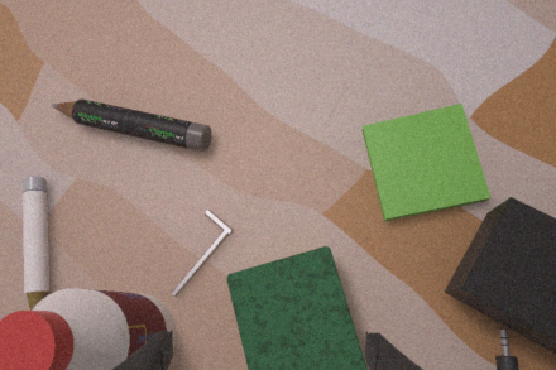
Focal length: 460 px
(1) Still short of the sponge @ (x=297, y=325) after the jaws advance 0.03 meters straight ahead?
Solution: yes
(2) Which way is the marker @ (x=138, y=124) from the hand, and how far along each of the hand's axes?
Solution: left by 0.08 meters, then up by 0.08 meters, then forward by 0.14 meters
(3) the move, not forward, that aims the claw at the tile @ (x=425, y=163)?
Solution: right by 0.09 meters, then up by 0.06 meters
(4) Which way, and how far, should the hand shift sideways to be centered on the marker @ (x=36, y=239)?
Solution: left by 0.15 meters
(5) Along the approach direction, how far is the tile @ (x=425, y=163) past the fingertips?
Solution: 0.11 meters
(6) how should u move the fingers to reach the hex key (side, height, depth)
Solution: left by 0.04 meters, then up by 0.01 meters, then forward by 0.11 meters
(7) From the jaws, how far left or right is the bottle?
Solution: left by 0.08 meters
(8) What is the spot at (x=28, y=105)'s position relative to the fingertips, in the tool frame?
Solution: left by 0.17 meters, then up by 0.10 meters, then forward by 0.18 meters
